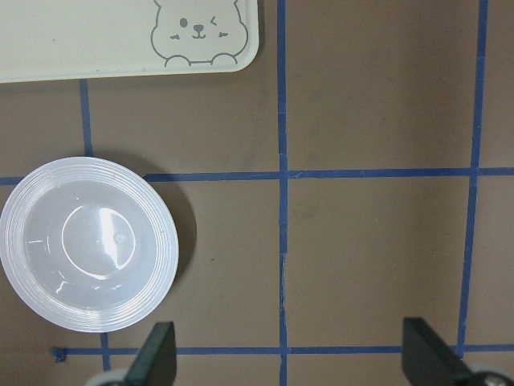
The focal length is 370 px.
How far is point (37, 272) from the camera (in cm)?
47.5
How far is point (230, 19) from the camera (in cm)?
44.3
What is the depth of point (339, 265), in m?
0.490
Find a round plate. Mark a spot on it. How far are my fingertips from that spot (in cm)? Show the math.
Where the fingertips would meet: at (286, 327), depth ≈ 16.0 cm
Round plate: at (90, 243), depth ≈ 48.6 cm
Ahead = object depth - fingertip depth = 48.6 - 16.0 = 32.6 cm
Right of the fingertips ≈ -23.1 cm
Down from the fingertips ≈ 0.8 cm
Total distance = √(ahead² + right² + down²) = √(32.6² + (-23.1)² + 0.8²) = 40.0 cm
